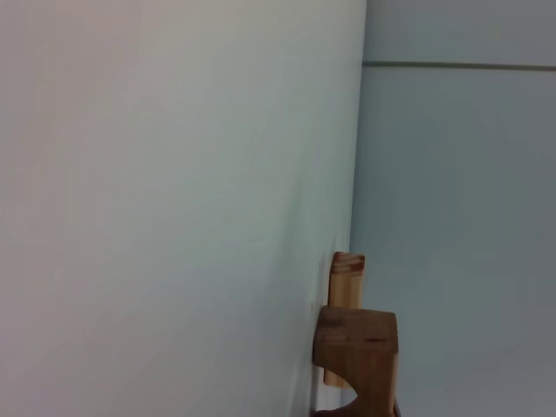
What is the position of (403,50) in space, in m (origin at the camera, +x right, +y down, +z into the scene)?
(0.107, -0.131, 0.435)

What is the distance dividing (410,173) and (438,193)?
0.03 meters

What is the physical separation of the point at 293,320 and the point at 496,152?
1.165ft

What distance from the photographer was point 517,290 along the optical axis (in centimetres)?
47.9

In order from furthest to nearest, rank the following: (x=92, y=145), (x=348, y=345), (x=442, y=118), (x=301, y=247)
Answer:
(x=442, y=118) > (x=348, y=345) > (x=301, y=247) > (x=92, y=145)

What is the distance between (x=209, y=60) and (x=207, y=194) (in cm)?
1.6

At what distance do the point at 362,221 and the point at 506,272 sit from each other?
0.13 m

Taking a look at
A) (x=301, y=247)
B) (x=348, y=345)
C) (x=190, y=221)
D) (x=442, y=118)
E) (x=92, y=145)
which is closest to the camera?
(x=92, y=145)

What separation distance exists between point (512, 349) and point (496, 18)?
0.981 feet

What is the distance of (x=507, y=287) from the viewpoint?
18.91 inches

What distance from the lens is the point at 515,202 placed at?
0.45 meters

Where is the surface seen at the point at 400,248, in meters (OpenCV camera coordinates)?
(0.119, 0.035, 0.494)

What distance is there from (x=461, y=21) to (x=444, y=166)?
11.7 centimetres

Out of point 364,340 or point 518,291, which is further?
point 518,291

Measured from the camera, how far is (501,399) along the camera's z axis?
531mm

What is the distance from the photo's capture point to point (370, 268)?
50.9 cm

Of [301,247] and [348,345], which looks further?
[348,345]

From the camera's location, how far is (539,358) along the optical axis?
0.50 metres

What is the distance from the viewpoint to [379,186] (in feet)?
1.57

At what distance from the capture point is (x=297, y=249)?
14.9 cm

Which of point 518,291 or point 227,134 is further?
point 518,291

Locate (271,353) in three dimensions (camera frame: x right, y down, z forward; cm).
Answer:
(0.0, 3.2, 12.0)

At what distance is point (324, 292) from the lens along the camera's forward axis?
9.40 inches
